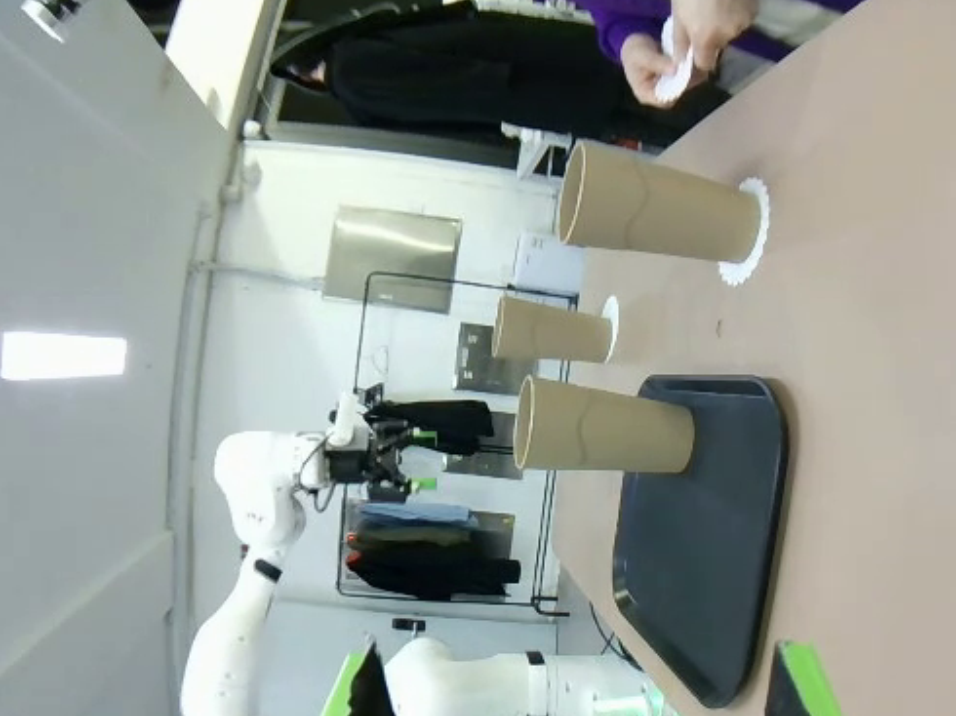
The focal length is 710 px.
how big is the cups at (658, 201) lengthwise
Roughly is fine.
Approximately 168 millimetres

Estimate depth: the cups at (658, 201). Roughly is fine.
Approximately 528 millimetres

